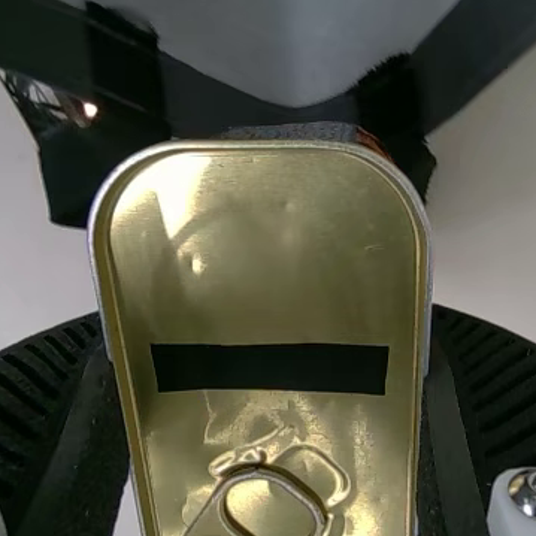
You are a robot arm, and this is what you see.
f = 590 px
If a spotlight crossed the photo starting at the right edge, would it light the dark strip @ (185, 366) before or after lighting the centre?
after
Of the two upright gridlines in a rule-of-thirds overlay, which one, right or left, is closer to the dark strip?
left
